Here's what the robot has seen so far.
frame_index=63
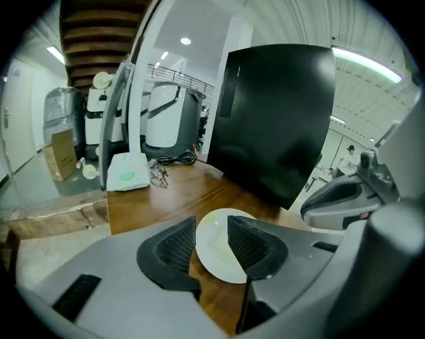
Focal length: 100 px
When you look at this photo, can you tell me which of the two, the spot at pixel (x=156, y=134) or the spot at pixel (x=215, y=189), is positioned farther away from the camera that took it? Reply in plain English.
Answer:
Of the spot at pixel (x=156, y=134) and the spot at pixel (x=215, y=189), the more remote from the camera is the spot at pixel (x=156, y=134).
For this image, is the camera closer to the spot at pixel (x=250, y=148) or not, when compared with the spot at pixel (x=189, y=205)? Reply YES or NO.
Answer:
NO
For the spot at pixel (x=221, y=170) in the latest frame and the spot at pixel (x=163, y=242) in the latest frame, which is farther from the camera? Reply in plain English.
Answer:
Ranking the spot at pixel (x=221, y=170) in the latest frame and the spot at pixel (x=163, y=242) in the latest frame by depth, the farther comes out as the spot at pixel (x=221, y=170) in the latest frame.
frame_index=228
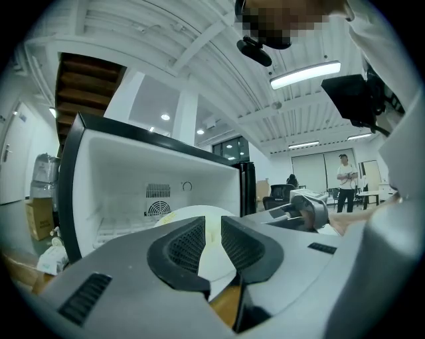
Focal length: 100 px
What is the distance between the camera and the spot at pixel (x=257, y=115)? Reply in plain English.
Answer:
Seen from the camera, the spot at pixel (x=257, y=115) lies at a depth of 121.4 inches.
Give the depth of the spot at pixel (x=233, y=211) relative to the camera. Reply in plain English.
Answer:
Looking through the camera, the spot at pixel (x=233, y=211) is about 14.4 inches away.
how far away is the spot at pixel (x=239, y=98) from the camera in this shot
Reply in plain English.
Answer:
The spot at pixel (x=239, y=98) lies at roughly 110.1 inches from the camera.
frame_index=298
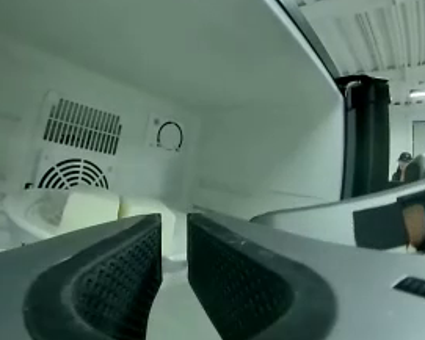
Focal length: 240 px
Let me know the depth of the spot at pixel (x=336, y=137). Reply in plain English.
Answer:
From where the picture was taken, the spot at pixel (x=336, y=137) is about 10.8 inches away.
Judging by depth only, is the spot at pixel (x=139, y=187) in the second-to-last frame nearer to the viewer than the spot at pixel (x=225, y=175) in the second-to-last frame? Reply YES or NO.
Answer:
YES
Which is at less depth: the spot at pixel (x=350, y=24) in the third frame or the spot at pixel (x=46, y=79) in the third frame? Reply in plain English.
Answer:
Weighing the spot at pixel (x=350, y=24) in the third frame against the spot at pixel (x=46, y=79) in the third frame for camera distance, the nearer is the spot at pixel (x=46, y=79) in the third frame.
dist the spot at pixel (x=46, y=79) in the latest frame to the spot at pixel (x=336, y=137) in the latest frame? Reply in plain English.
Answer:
Between the spot at pixel (x=46, y=79) in the latest frame and the spot at pixel (x=336, y=137) in the latest frame, the distance is 13.1 inches.
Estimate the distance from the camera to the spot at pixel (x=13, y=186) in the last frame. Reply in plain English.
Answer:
From where the picture was taken, the spot at pixel (x=13, y=186) in the last frame is about 7.6 inches away.
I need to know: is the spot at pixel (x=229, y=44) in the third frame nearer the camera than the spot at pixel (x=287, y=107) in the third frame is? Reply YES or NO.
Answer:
YES
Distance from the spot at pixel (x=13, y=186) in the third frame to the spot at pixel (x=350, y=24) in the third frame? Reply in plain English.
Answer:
The spot at pixel (x=350, y=24) in the third frame and the spot at pixel (x=13, y=186) in the third frame are 173.9 inches apart.
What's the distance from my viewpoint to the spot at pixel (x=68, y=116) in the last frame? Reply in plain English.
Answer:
The spot at pixel (x=68, y=116) in the last frame sits 8.7 inches from the camera.
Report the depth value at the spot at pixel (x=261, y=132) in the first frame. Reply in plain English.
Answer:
The camera is separated from the spot at pixel (x=261, y=132) in the first frame by 11.4 inches.
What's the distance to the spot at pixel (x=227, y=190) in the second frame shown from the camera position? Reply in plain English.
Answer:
The distance between the camera and the spot at pixel (x=227, y=190) in the second frame shown comes out to 15.1 inches.
